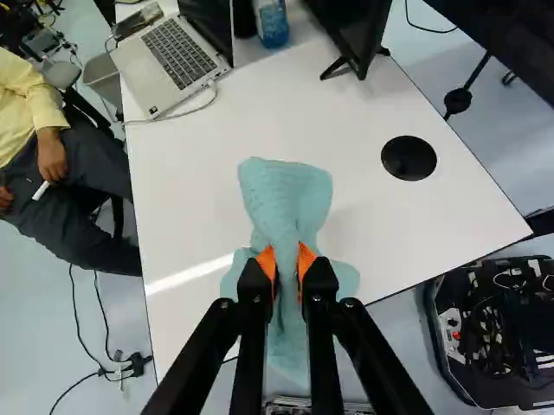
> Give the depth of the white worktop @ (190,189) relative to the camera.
38.9 centimeters
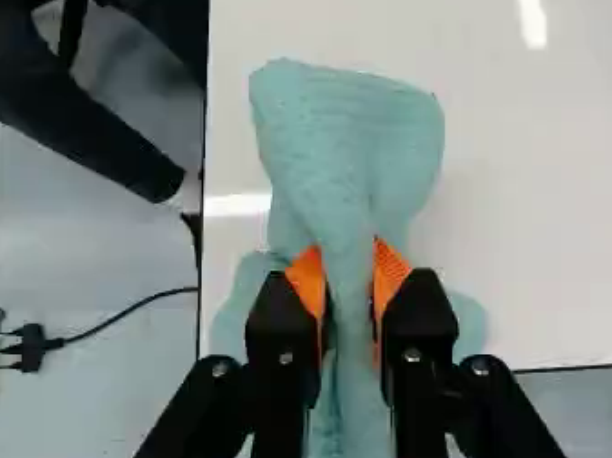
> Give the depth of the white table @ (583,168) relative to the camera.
28.7 centimeters
